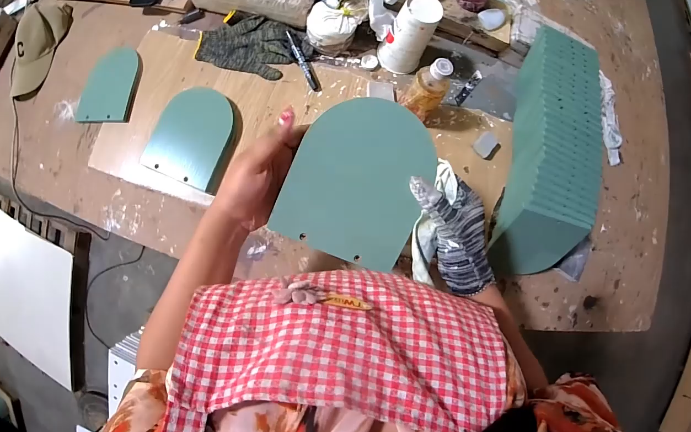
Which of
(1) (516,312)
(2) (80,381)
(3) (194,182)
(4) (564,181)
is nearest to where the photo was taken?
(4) (564,181)

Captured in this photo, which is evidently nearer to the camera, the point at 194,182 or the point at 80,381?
the point at 194,182

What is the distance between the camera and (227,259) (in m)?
0.346

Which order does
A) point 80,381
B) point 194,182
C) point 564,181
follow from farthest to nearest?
point 80,381
point 194,182
point 564,181

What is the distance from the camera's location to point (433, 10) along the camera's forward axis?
1.462 ft

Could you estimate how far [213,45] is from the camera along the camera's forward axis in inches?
22.26

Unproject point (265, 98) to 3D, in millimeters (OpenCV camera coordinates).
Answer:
(-147, -209, 575)

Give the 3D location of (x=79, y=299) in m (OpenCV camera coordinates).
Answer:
(-1.356, 0.462, 1.297)

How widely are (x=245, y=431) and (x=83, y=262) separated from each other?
66.61 inches

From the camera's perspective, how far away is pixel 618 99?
0.669 meters

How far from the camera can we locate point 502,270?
23.01 inches

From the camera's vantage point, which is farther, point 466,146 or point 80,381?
point 80,381

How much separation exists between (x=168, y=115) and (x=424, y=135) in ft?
1.518

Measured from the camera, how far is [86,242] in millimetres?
1312

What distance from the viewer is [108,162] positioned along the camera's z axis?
0.535m

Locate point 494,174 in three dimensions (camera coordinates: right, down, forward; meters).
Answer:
(0.289, -0.077, 0.610)

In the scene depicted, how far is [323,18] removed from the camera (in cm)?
51.7

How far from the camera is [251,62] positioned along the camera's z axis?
1.888ft

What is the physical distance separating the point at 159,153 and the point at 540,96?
26.29 inches

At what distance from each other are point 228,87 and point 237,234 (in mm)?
356

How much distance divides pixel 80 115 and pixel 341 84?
56.1 centimetres

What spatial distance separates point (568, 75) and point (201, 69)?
700mm

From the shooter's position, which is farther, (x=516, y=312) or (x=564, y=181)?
(x=516, y=312)
